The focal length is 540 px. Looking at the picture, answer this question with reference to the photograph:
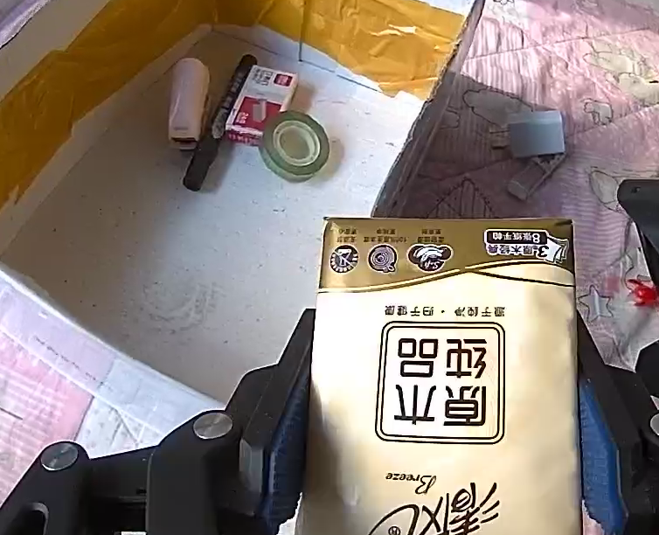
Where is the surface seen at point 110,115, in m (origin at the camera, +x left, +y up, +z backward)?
(0.165, 0.103, -0.362)

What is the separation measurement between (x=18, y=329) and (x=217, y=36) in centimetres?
28.2

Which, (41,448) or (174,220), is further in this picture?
(174,220)

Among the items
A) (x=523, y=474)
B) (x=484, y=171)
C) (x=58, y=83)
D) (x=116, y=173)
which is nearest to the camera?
(x=523, y=474)

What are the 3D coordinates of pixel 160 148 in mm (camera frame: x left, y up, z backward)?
(122, 79, -362)

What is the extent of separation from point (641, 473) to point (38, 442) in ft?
0.927

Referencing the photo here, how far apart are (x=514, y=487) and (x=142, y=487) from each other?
0.062 m

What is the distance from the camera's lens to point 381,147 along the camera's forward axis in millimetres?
387

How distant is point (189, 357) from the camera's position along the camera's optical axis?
0.290m

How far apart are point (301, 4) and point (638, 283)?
0.328 metres

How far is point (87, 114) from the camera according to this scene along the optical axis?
1.111 feet

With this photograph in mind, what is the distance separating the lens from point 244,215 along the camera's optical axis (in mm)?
342

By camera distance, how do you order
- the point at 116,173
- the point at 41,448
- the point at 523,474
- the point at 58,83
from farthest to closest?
the point at 116,173 → the point at 58,83 → the point at 41,448 → the point at 523,474

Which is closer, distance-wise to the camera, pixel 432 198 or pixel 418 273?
pixel 418 273

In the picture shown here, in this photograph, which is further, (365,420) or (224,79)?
(224,79)

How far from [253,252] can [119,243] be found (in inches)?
3.42

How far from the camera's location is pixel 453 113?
41.7 centimetres

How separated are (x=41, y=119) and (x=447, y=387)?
0.308m

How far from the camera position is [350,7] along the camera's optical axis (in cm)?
36.6

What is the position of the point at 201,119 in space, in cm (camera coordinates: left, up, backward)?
(9.1, 9.9, -35.6)

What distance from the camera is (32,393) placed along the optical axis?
26.6cm

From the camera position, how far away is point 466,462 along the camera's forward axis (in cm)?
8.9

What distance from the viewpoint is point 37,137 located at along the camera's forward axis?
300 millimetres
